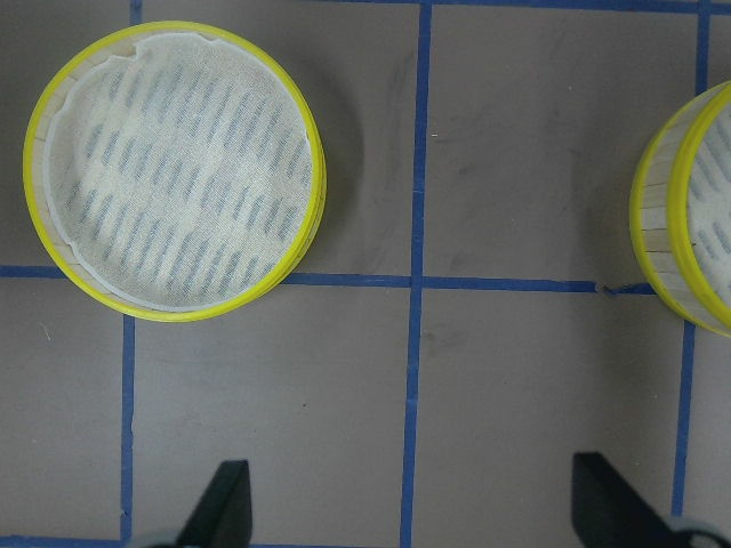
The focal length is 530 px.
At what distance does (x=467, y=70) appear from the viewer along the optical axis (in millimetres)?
443

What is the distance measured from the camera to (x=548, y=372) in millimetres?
456

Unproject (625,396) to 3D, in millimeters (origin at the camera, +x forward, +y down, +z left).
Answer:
(457, 110, -220)

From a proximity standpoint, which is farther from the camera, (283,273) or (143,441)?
(143,441)

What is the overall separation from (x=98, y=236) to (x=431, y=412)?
0.303 m

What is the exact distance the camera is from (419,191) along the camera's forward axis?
44.7 centimetres

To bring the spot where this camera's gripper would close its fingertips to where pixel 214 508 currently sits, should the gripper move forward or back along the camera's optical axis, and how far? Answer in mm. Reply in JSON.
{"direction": "back", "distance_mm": 42}

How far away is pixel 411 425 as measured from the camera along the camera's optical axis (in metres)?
0.456

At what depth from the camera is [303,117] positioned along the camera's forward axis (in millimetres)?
369

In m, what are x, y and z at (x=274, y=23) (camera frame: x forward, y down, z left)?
(0.435, -0.204, 0.081)

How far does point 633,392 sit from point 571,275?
0.116 meters

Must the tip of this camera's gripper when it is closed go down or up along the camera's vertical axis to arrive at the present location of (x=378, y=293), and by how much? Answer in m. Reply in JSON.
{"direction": "up", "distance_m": 0.040}

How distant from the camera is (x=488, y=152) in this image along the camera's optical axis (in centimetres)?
44.7

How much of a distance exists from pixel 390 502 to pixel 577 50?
419 millimetres

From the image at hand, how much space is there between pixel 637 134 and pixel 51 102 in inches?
18.32

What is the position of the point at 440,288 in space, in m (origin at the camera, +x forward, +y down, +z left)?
(0.451, 0.015, -0.058)

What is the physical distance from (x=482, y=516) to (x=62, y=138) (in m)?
0.459

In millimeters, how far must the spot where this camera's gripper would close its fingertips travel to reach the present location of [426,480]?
324

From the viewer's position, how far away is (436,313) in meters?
0.452

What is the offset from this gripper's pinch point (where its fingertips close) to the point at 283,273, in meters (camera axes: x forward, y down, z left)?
(0.231, -0.058, 0.076)

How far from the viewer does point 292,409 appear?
454 millimetres

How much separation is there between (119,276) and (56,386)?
0.422 ft

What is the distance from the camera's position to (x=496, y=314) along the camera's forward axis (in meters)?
0.453

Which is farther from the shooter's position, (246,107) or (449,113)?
(449,113)
